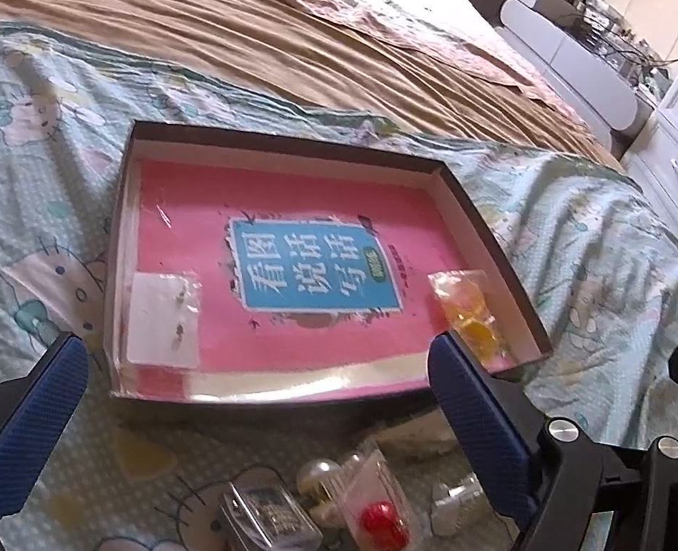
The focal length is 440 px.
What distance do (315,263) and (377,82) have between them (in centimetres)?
38.9

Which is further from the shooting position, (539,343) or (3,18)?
(3,18)

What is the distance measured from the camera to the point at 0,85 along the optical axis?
315mm

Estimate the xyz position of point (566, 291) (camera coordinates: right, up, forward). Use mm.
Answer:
(232, -22, 406)

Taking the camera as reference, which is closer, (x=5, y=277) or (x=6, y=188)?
(x=5, y=277)

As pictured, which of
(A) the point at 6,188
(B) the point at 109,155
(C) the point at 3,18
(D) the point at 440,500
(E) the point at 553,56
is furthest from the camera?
(E) the point at 553,56

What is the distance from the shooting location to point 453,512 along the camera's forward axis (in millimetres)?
226

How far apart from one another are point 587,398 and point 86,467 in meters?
0.39

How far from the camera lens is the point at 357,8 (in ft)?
2.52

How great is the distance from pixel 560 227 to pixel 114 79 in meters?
0.55

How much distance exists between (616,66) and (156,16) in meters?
2.04

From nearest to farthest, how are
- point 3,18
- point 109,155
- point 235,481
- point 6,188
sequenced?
point 235,481 → point 6,188 → point 109,155 → point 3,18

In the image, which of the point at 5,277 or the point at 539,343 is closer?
the point at 5,277

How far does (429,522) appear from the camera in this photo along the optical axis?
0.23 meters

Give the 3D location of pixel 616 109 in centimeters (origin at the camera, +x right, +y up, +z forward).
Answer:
(114.7, 59.9, 142.1)

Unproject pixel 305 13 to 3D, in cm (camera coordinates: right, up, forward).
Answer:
(-4.3, 45.3, 67.2)

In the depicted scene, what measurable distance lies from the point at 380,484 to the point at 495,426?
123 millimetres

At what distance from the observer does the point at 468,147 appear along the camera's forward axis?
0.55 meters

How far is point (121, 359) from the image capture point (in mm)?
205

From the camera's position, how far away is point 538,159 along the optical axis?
59.4 centimetres

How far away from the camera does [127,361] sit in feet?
0.68

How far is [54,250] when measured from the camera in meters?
0.24

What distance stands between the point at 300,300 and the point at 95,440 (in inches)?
6.26
